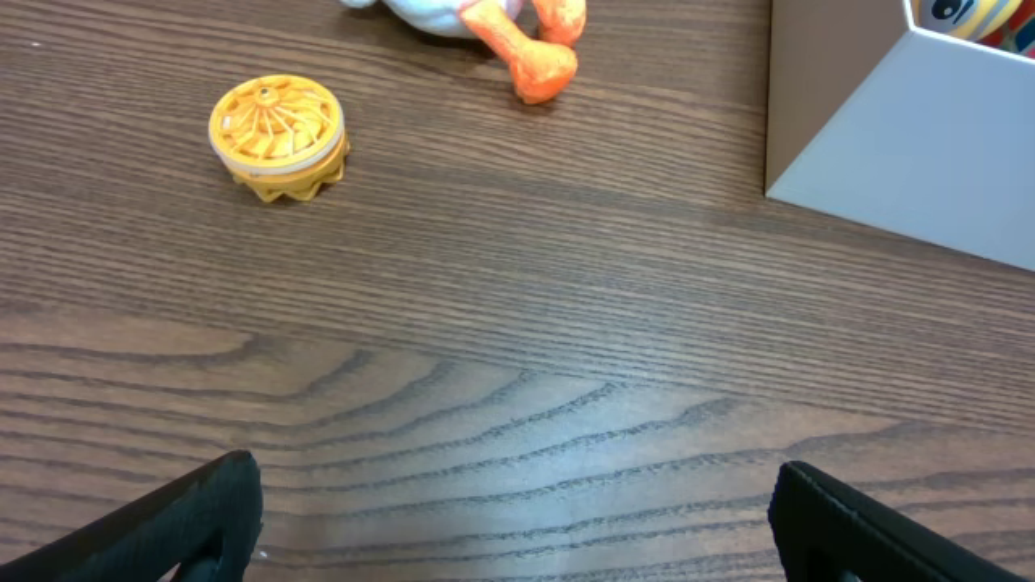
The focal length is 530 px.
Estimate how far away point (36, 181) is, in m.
0.210
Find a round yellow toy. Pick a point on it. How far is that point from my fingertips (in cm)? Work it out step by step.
Where the fingertips would meet: pixel (514, 478), depth ≈ 9.5 cm
Round yellow toy: pixel (278, 138), depth ≈ 20.2 cm
Ahead = object depth - fingertip depth = 20.2 - 9.5 = 10.7 cm
Right of the fingertips ≈ -9.2 cm
Down from the fingertips ≈ -9.3 cm
Distance = √(ahead² + right² + down²) = √(10.7² + (-9.2)² + (-9.3)²) = 16.9 cm
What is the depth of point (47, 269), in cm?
19.4
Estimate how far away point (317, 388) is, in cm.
18.7
